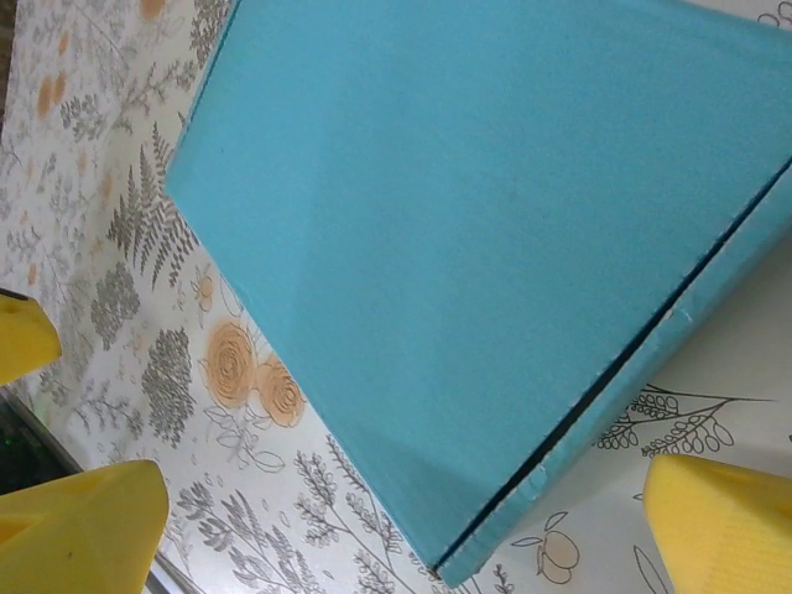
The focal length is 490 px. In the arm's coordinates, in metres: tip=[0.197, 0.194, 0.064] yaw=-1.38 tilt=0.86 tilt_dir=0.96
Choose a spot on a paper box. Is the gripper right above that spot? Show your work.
Paper box: pixel (474, 210)
Spot straight below the gripper: (471, 460)
Error right in the image ~ 0.006 m
Error up in the image ~ 0.058 m
Image right, in the arm's axes = (cos(yaw), sin(yaw)) = (cos(-1.38), sin(-1.38)) = (0.190, -0.982)
Image up, in the arm's axes = (-sin(yaw), cos(yaw)) = (0.982, 0.190)
Move = error right * image right + error up * image up = 0.006 * (0.190, -0.982) + 0.058 * (0.982, 0.190) = (0.058, 0.005) m
Goal = tip + move = (0.197, 0.194) + (0.058, 0.005) = (0.255, 0.199) m
Distance to move = sqrt(0.058**2 + 0.005**2) = 0.058 m
Lined up (within 0.02 m)? 0.058 >= 0.02, so no
